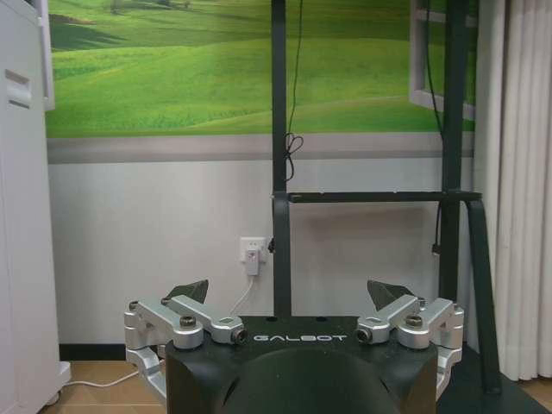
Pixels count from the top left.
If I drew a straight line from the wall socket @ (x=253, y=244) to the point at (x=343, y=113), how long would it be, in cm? 52.1 centimetres.
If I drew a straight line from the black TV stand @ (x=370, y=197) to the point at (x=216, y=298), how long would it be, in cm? 63.6 centimetres.
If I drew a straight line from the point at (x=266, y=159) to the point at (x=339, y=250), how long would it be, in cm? 38.7 centimetres.
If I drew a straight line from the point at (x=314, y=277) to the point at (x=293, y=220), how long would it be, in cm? 20.6 centimetres.
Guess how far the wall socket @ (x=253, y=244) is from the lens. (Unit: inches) 44.4 inches.
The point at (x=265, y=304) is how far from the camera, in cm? 114.9 centimetres.
